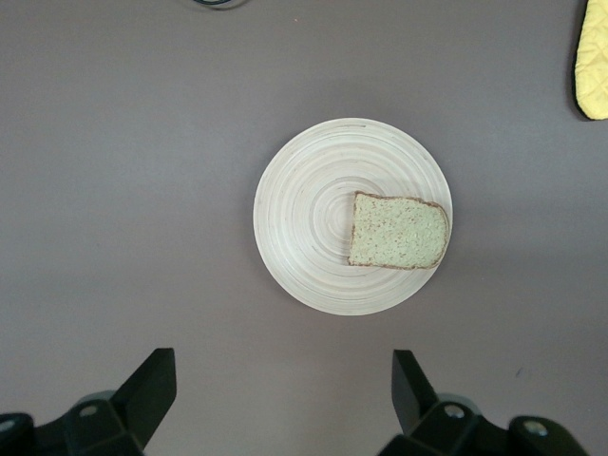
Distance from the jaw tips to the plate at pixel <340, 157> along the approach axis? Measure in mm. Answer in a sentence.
The plate at pixel <340, 157> lies ahead of the gripper tips, along the gripper axis, by 418 mm.

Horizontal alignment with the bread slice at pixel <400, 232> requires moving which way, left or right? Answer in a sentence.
The side of the gripper that the bread slice at pixel <400, 232> is on is the right.

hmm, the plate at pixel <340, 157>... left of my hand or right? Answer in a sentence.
Relative to my fingers, the plate at pixel <340, 157> is on my right.

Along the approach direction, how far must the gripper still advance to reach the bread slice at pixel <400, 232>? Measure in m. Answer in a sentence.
The remaining forward travel before the fingers are even with the bread slice at pixel <400, 232> is 0.400 m.

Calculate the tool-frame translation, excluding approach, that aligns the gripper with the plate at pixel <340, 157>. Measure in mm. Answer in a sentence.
It's 61 mm right and 142 mm up in the gripper's frame.

